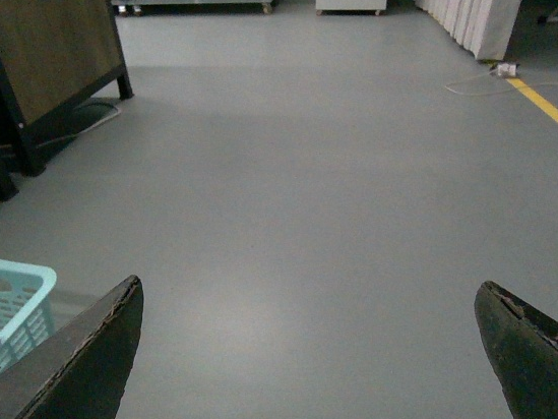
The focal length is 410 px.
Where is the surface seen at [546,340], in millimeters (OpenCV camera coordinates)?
(51, 25, 78)

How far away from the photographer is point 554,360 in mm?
76

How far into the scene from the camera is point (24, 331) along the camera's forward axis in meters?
0.488

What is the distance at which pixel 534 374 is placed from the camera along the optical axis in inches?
3.19

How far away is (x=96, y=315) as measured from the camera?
0.081m

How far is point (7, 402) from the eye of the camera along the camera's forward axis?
6.1cm

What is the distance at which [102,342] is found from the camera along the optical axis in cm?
7.8

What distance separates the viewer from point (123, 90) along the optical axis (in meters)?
1.682

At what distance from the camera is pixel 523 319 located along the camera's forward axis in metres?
0.083

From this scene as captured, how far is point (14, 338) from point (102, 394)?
50.1 cm

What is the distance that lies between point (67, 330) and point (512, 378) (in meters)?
0.092

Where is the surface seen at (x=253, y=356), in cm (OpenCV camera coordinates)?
(-4.3, 24.5, 67.9)

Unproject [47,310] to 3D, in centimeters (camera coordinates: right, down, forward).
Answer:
(-30.3, 13.2, 52.5)

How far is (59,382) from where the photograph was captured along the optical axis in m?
0.066
